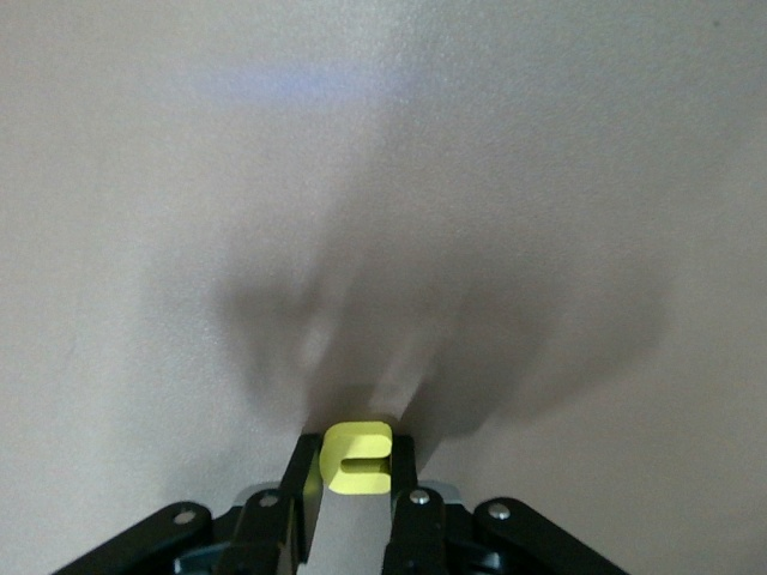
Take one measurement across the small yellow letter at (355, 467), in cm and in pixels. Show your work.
Physical size ≈ 2.3 cm
Edges: (355, 422), (355, 495)
Size in pixels = 495 - 422 = 73 px
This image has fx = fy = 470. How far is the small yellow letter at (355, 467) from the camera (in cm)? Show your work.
Distance from the camera = focal length × physical size / size in pixels = 470 × 2.3 / 73 = 14.8 cm
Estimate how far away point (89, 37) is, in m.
0.12
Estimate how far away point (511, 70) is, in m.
0.12
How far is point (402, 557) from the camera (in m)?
0.09
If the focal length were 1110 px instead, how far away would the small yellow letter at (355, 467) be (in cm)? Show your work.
Distance from the camera = focal length × physical size / size in pixels = 1110 × 2.3 / 73 = 35.0 cm
